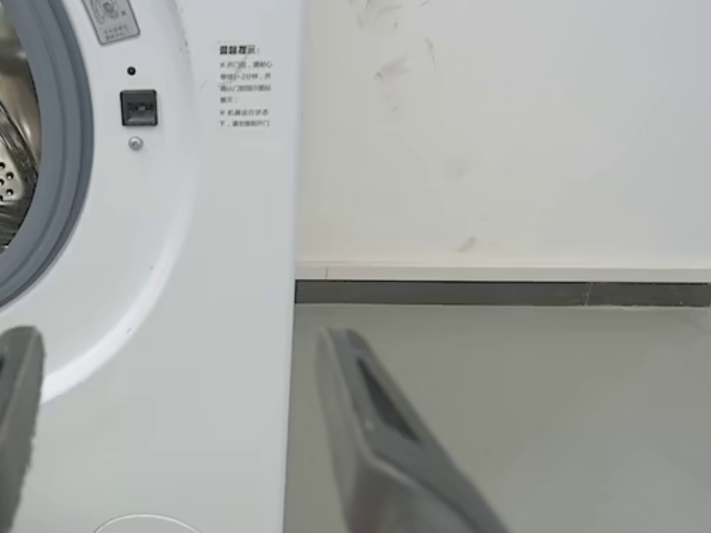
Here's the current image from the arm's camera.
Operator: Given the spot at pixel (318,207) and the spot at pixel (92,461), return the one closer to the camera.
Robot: The spot at pixel (92,461).
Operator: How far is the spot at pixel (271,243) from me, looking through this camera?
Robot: Around 45.3 centimetres.
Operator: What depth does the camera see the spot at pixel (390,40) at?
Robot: Around 100.9 centimetres.
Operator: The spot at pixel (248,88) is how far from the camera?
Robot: Around 40.6 centimetres.
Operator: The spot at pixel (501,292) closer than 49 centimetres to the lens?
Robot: No.
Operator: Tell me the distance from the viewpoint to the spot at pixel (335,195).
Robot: Around 110.4 centimetres.
